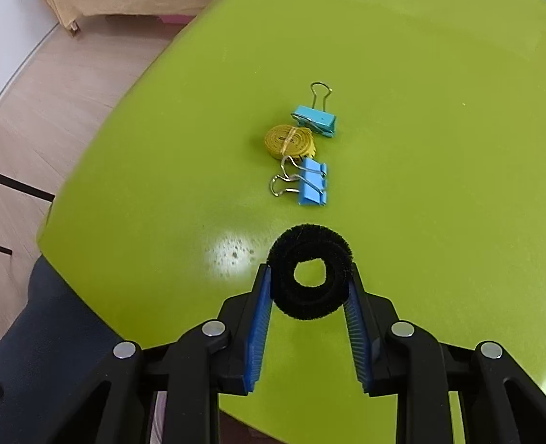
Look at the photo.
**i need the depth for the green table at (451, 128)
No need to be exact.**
17 cm, roughly.

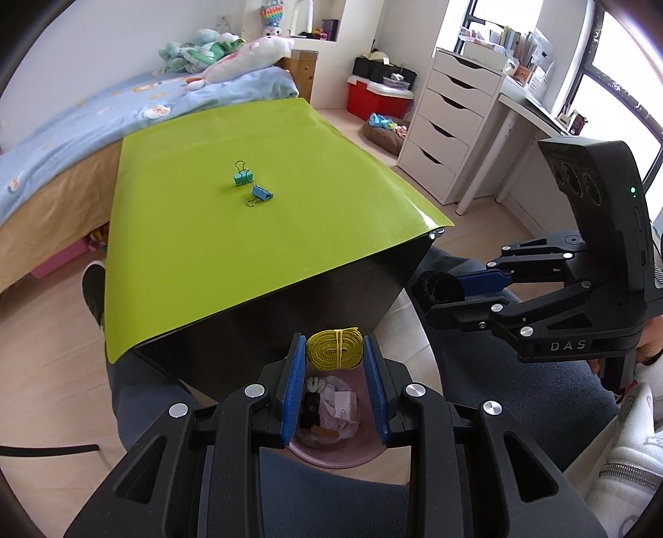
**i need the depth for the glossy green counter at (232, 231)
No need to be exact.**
27 cm, roughly.

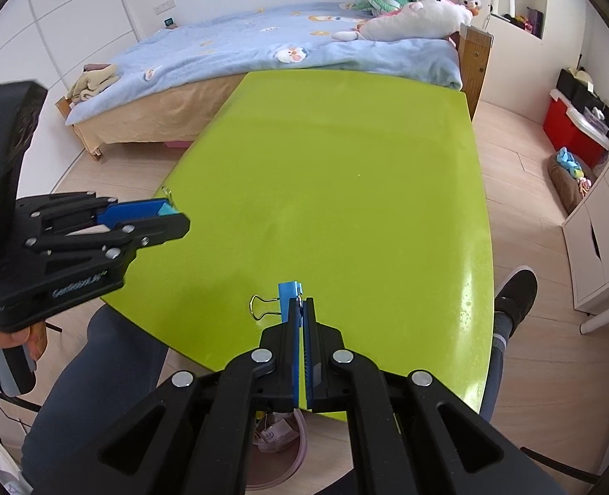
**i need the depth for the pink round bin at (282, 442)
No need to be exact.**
41 cm, roughly.

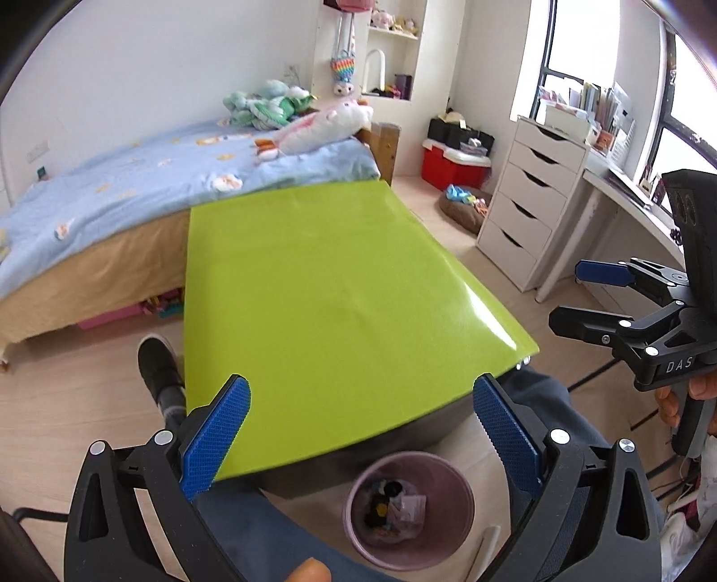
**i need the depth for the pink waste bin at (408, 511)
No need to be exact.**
44 cm, roughly.

